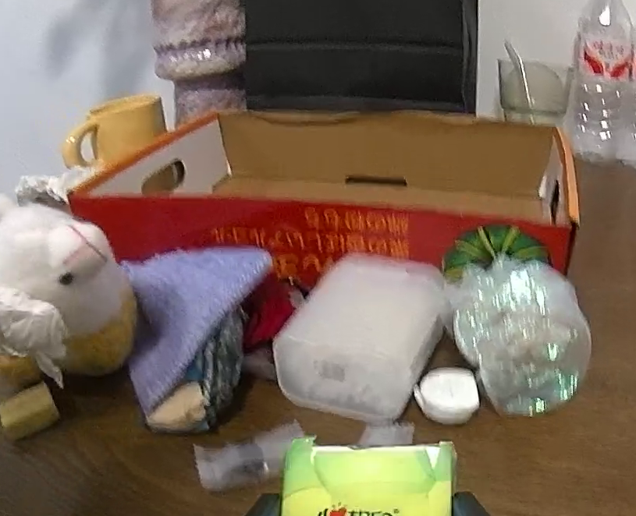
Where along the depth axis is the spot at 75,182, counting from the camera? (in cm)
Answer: 62.1 cm
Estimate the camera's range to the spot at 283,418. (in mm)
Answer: 269 mm
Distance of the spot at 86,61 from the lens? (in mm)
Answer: 904 mm
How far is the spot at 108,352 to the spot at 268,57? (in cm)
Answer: 47.8 cm
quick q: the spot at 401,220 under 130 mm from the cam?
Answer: no
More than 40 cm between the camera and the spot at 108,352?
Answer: no
